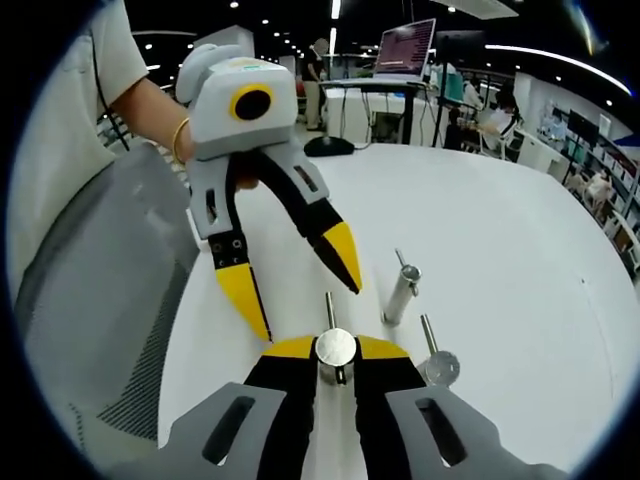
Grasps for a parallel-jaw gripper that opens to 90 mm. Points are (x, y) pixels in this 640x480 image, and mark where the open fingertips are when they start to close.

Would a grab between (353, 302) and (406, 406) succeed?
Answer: No

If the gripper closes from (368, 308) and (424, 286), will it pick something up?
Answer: Yes

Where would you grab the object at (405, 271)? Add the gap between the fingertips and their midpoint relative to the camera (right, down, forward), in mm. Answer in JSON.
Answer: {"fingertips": [[366, 311], [426, 285]], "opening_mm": 54, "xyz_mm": [49, 39, 144]}

